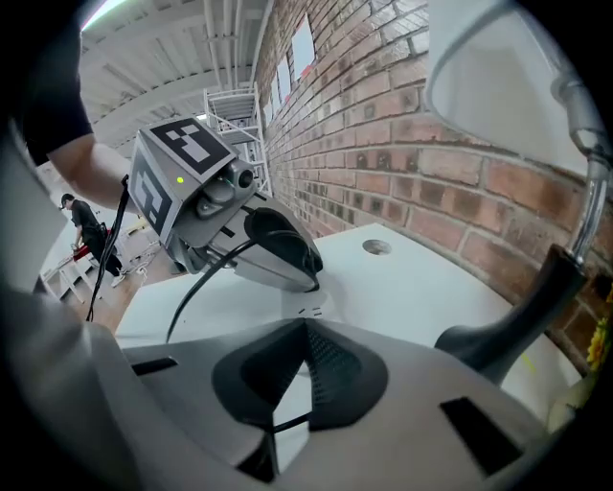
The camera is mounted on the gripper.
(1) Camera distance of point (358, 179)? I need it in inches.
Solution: 15.0 in.
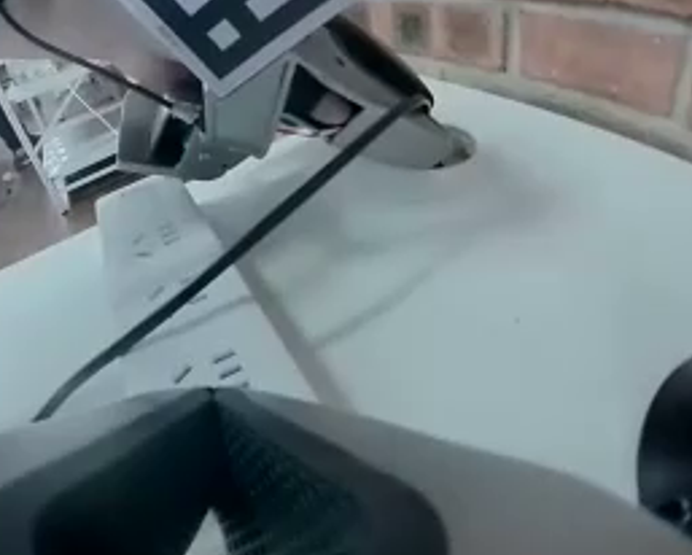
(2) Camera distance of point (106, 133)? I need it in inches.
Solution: 68.9 in.
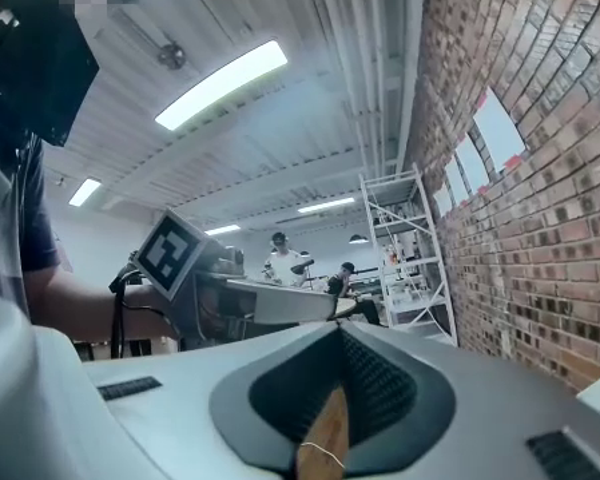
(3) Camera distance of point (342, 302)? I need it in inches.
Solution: 74.9 in.
